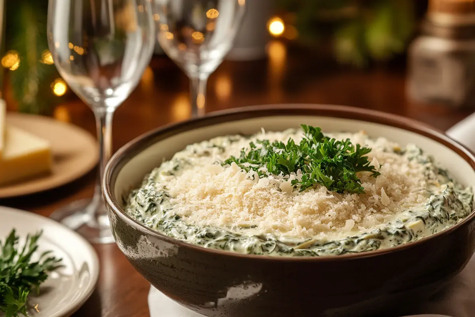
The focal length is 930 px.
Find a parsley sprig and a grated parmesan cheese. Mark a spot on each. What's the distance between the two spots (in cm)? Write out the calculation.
Parsley sprig: pixel (310, 160), depth ~ 51.0 cm
Grated parmesan cheese: pixel (278, 195), depth ~ 49.2 cm
Offset in the image plane ~ 2.6 cm
Depth offset = 51.0 - 49.2 = 1.8 cm
Total distance = sqrt(offset in the image plane**2 + depth offset**2) = sqrt(2.6**2 + 1.8**2) = 3.2 cm
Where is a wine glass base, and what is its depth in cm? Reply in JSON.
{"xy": [85, 220], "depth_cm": 64.0}
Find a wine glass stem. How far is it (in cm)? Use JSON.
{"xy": [103, 161], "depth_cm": 63.5}
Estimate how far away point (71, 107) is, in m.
0.840
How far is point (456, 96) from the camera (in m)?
0.842
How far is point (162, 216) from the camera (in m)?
0.491
